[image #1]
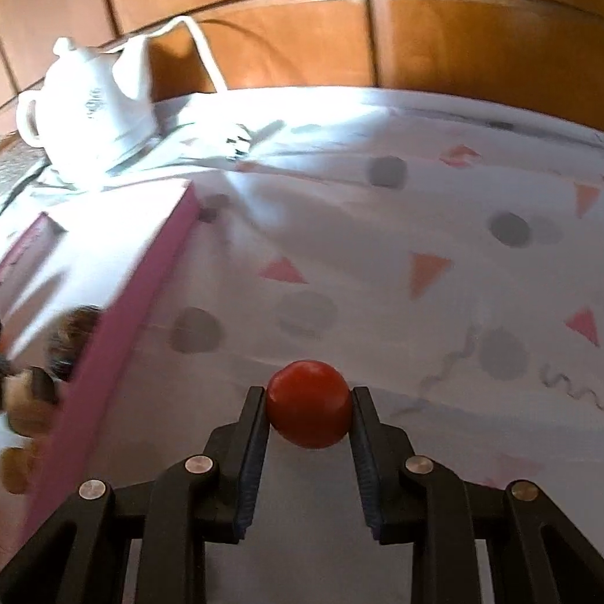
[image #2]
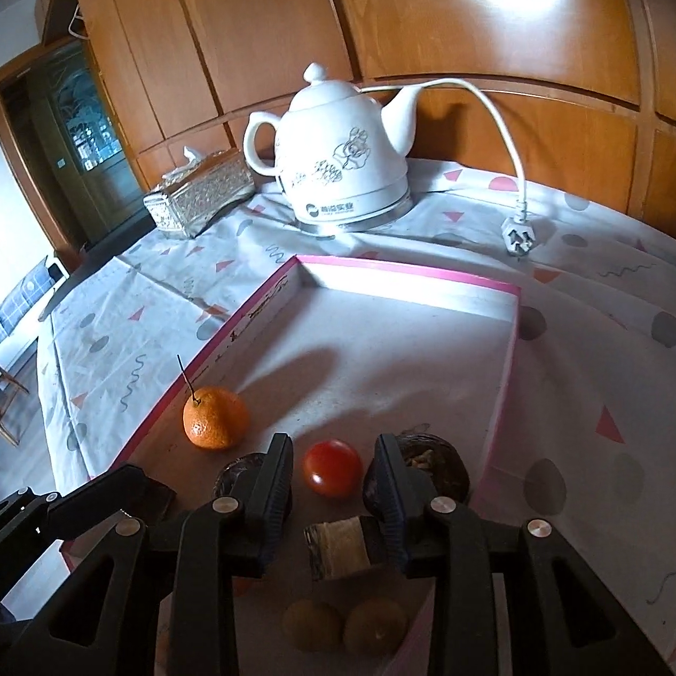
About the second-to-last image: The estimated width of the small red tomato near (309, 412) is 2.8 centimetres.
